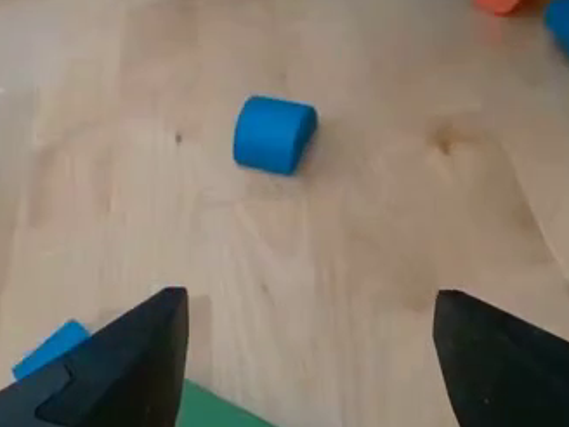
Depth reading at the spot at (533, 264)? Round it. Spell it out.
twenty-three centimetres

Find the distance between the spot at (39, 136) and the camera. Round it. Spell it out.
thirty centimetres

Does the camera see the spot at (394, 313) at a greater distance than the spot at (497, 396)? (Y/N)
Y

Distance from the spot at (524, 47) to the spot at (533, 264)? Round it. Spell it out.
thirteen centimetres

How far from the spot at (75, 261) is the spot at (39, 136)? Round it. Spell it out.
nine centimetres

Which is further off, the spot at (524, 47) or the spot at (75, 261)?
the spot at (524, 47)

